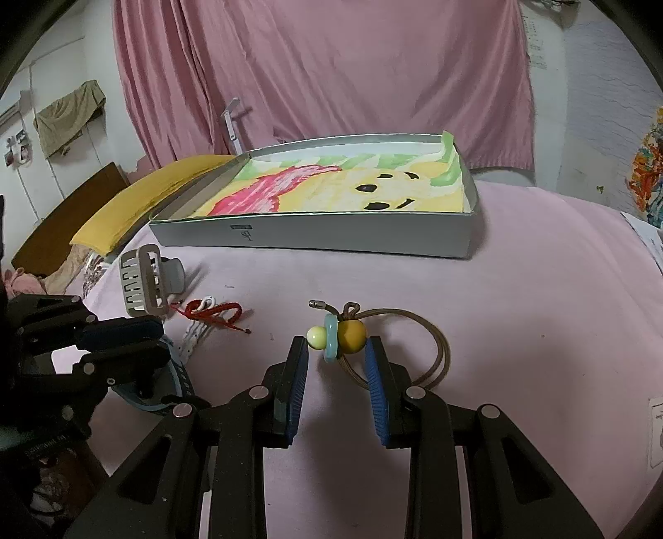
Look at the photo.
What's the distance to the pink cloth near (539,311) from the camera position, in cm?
12.2 cm
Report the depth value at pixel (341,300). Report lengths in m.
0.162 m
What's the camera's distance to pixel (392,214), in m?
0.153 m
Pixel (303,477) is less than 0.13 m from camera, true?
yes
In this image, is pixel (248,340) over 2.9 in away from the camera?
yes
